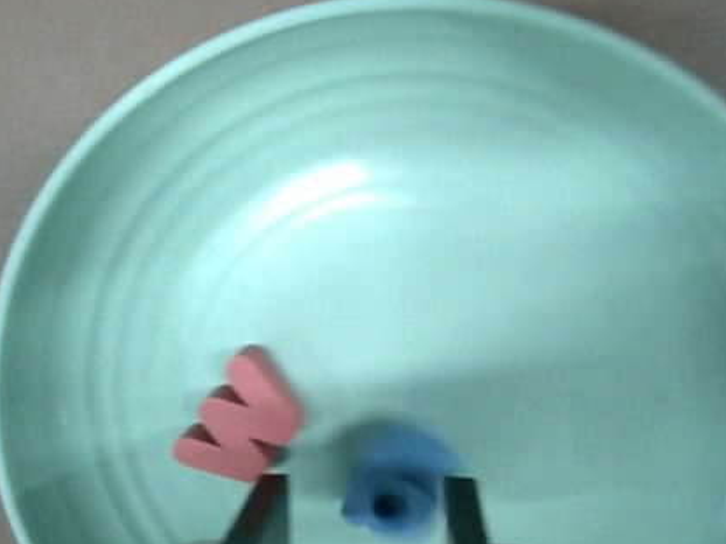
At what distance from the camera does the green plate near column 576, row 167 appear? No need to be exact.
Roughly 15 centimetres

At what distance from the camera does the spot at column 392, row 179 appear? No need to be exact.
Roughly 16 centimetres

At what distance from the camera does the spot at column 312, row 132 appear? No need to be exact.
Roughly 16 centimetres

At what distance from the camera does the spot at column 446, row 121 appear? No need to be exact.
Roughly 15 centimetres

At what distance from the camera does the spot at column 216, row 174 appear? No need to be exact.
Roughly 16 centimetres

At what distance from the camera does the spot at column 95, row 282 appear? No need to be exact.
Roughly 17 centimetres

